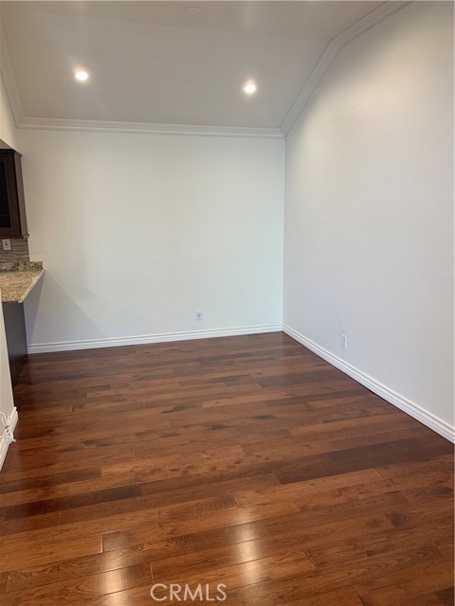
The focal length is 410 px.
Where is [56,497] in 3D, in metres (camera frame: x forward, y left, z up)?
(2.09, 0.88, -1.00)

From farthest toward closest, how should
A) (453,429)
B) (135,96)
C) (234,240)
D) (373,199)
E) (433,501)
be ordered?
(234,240) → (135,96) → (373,199) → (453,429) → (433,501)

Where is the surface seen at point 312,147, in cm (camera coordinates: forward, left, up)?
(413, -86, 159)

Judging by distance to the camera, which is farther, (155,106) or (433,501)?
(155,106)

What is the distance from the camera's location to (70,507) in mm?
2023

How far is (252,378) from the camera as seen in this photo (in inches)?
144

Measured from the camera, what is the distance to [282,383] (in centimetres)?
354

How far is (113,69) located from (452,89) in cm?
266

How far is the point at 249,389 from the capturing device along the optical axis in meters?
3.42

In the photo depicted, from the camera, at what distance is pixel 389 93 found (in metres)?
2.96

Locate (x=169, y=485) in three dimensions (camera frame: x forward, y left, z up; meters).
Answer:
(2.19, 0.31, -0.98)

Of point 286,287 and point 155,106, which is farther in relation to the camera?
point 286,287

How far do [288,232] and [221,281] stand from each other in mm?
992

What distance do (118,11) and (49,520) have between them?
3.21 metres

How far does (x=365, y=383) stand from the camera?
11.3 ft

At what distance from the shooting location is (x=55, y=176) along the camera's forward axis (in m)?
4.21

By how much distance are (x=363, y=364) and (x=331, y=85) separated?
251 cm

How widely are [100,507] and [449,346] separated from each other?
223 centimetres

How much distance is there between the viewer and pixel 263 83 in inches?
153

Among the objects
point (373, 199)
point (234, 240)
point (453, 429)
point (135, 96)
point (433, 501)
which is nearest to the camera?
point (433, 501)

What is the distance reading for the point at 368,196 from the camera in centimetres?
327

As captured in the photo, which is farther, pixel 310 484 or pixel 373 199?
pixel 373 199

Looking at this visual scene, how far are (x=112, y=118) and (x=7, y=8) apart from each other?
4.59 ft
